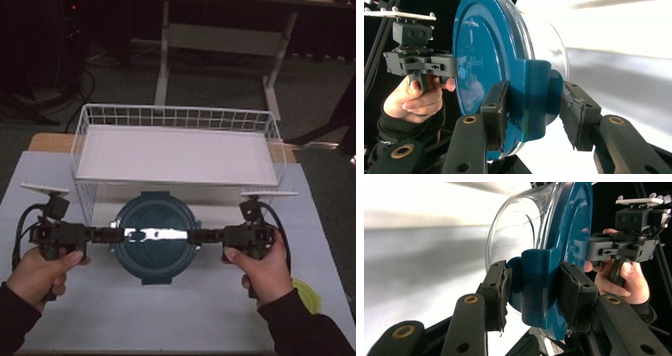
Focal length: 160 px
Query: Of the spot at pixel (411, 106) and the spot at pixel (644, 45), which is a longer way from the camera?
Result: spot at pixel (411, 106)
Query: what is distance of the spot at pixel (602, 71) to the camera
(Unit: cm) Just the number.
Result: 25.5
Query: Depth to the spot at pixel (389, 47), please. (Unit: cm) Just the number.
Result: 89.5
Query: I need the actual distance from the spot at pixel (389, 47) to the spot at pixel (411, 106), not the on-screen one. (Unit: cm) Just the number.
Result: 89.6
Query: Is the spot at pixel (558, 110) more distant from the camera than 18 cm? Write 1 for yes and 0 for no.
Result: 0
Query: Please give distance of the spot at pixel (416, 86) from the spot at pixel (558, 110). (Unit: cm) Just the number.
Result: 22.1
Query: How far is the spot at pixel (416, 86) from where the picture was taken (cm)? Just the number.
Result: 23.2
